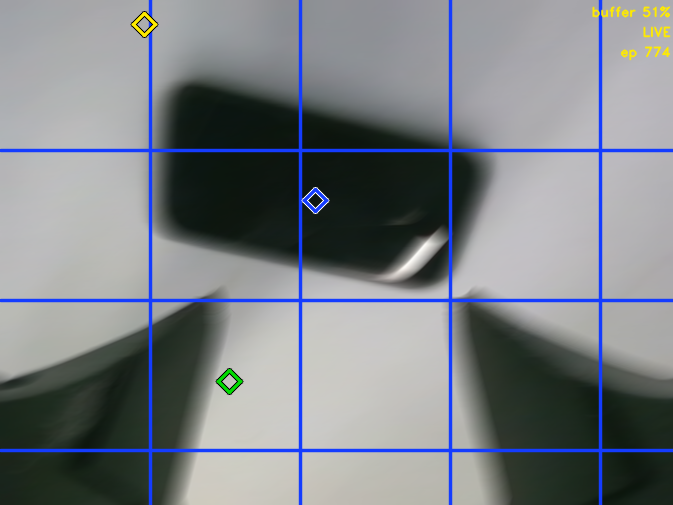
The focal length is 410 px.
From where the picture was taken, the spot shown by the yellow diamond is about 16.7 centimeters away.
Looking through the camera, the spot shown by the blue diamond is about 20.0 centimeters away.
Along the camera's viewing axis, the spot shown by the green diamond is 25.4 centimeters out.
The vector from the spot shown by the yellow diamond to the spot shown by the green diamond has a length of 19.4 centimeters.
